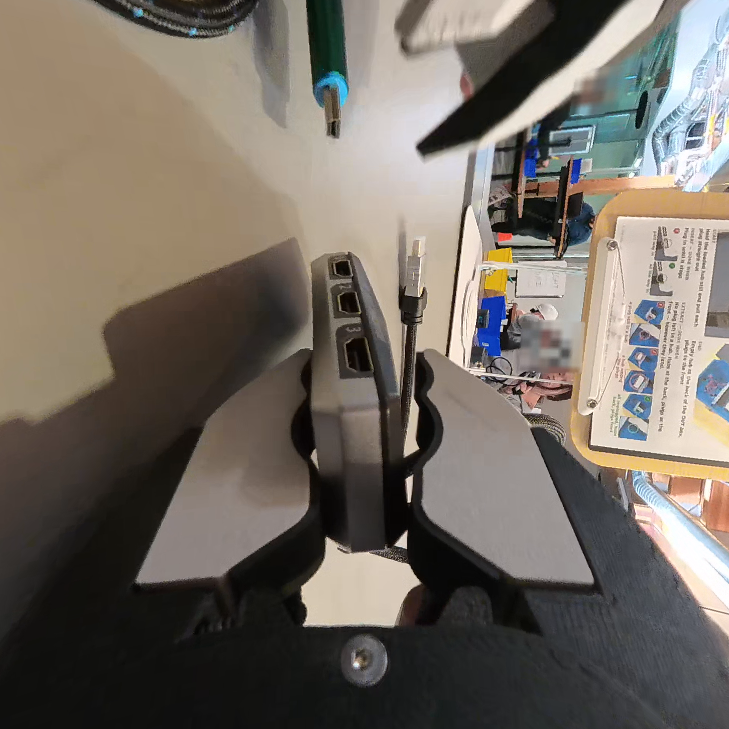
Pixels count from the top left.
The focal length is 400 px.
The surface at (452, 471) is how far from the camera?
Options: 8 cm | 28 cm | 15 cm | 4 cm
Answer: 8 cm
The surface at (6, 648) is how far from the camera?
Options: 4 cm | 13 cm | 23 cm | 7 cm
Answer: 7 cm
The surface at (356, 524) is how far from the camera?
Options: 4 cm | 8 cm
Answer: 8 cm
